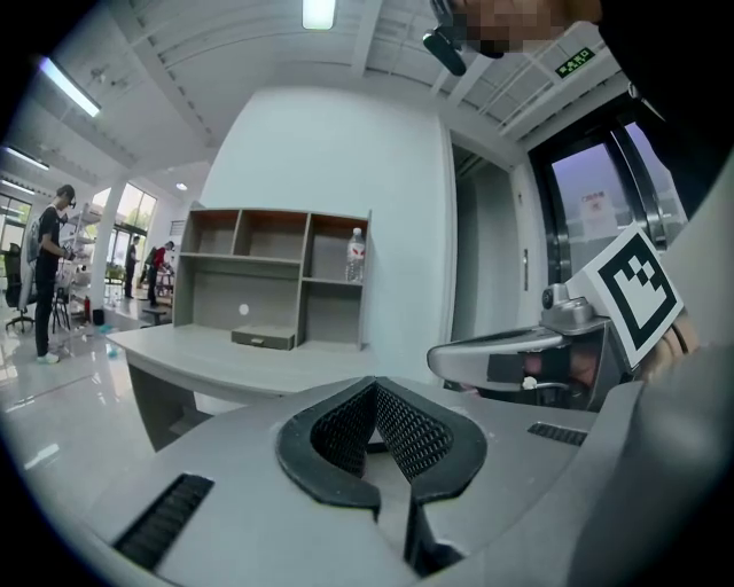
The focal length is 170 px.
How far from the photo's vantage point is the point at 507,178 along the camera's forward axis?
4.738ft

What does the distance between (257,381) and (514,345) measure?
476mm

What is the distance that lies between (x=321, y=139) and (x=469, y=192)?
2102mm

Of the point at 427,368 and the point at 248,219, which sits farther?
the point at 427,368

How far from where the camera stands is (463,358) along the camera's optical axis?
0.111m

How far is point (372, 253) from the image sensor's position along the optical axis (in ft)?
2.726

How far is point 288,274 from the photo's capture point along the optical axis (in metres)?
0.738

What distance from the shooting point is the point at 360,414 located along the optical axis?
0.082 metres

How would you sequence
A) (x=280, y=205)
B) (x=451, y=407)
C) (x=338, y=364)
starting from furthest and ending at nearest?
(x=280, y=205), (x=338, y=364), (x=451, y=407)

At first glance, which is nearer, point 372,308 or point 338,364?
point 338,364

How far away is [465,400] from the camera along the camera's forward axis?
68 millimetres

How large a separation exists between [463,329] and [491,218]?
1.407 metres

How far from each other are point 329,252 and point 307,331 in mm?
379

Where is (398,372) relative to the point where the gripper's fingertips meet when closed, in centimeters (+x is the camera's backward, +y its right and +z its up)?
(-74.5, 13.5, -36.7)

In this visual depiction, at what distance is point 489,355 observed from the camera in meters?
0.097

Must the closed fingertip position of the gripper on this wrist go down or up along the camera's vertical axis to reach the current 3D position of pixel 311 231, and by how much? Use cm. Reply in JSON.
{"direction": "up", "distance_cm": 31.7}

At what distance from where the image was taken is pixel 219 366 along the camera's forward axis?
14.06 inches

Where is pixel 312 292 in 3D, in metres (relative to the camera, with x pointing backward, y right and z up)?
(-0.757, -0.265, -0.003)

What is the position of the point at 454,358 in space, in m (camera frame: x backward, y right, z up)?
(-0.117, 0.062, -0.049)

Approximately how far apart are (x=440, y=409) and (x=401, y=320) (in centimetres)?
81.1

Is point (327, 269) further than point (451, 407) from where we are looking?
Yes

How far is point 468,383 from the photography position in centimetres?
10.7

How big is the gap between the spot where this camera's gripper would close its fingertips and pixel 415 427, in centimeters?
4.7

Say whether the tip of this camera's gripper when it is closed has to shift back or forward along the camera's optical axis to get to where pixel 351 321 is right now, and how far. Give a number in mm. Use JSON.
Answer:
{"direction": "forward", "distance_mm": 680}

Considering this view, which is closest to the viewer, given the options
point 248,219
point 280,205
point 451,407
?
point 451,407

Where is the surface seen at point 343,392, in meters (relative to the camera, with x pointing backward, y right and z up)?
(-0.084, -0.015, -0.054)

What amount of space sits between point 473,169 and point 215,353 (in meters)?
2.928
